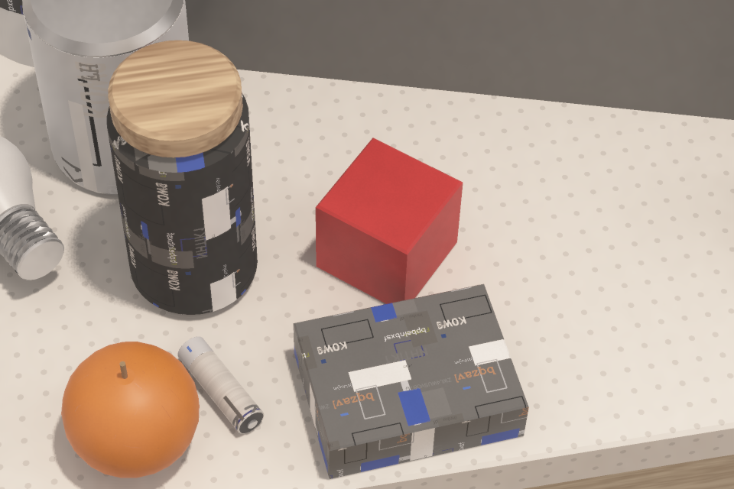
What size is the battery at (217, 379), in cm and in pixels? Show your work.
Physical size ~ 5.3 cm
Opposite edges: (186, 341), (255, 427)
Size in the image = sqrt((255 - 186)**2 + (427 - 341)**2) = 110 px
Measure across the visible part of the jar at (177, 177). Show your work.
Physical size ~ 5.9 cm
Opposite edges: (116, 181), (251, 173)
Size in the image = sqrt((251 - 116)**2 + (181 - 173)**2) = 135 px
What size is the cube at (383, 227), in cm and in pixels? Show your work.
Physical size ~ 6.8 cm
Opposite edges: (353, 286), (419, 161)
Size in the image = sqrt((419 - 353)**2 + (286 - 161)**2) = 141 px
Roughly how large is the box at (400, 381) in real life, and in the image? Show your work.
Physical size ~ 9.3 cm
Opposite edges: (308, 402), (510, 356)
Size in the image = sqrt((510 - 308)**2 + (402 - 356)**2) = 207 px
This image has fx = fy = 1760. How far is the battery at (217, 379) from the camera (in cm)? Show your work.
Depth = focal length * physical size / size in the image = 1760 * 5.3 / 110 = 84.8 cm
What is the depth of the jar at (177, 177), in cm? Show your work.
Depth = focal length * physical size / size in the image = 1760 * 5.9 / 135 = 76.9 cm
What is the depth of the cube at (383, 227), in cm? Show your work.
Depth = focal length * physical size / size in the image = 1760 * 6.8 / 141 = 84.9 cm
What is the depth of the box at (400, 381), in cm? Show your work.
Depth = focal length * physical size / size in the image = 1760 * 9.3 / 207 = 79.1 cm
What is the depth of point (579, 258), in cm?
85.5
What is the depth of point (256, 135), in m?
0.898
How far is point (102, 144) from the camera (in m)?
0.837
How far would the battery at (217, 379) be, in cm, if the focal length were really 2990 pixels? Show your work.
Depth = focal length * physical size / size in the image = 2990 * 5.3 / 110 = 144.1 cm
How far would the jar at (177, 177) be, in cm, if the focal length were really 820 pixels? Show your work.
Depth = focal length * physical size / size in the image = 820 * 5.9 / 135 = 35.8 cm
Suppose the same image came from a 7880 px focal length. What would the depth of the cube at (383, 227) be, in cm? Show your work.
Depth = focal length * physical size / size in the image = 7880 * 6.8 / 141 = 380.0 cm
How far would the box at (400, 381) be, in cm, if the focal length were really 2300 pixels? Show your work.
Depth = focal length * physical size / size in the image = 2300 * 9.3 / 207 = 103.3 cm
